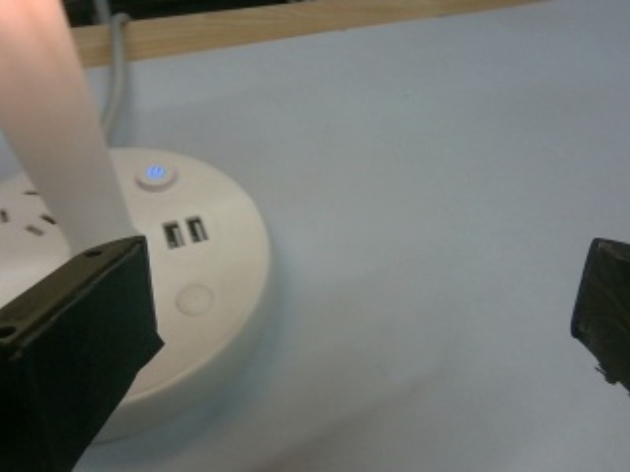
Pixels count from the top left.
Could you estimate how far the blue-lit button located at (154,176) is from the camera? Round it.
7 inches.

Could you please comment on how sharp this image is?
The image is somewhat soft and grainy, with little fine detail.

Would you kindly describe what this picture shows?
A round white device with power outlets, two USB ports and a lit button sits on a pale surface, with dark gripper fingers at the left and right edges.

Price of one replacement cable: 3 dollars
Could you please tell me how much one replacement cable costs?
3 dollars

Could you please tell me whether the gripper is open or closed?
It is open.

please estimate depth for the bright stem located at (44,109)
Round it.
4 inches.

